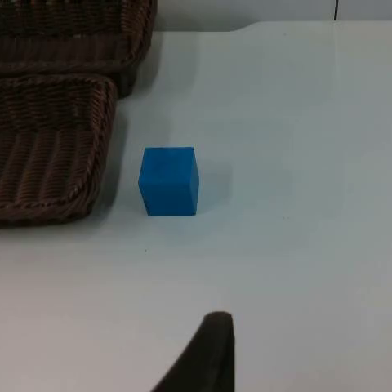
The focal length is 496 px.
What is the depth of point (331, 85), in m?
0.634
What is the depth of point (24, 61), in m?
0.656
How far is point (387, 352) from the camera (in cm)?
40.5
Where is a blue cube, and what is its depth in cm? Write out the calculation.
Pixel: (167, 180)
Edges: (168, 147), (168, 215)
Apparent size = 215 − 147 = 68 px
Physical size ≈ 6.8 cm
Distance from the camera = focal length × physical size ÷ apparent size = 496 × 6.8 ÷ 68 = 49.6 cm
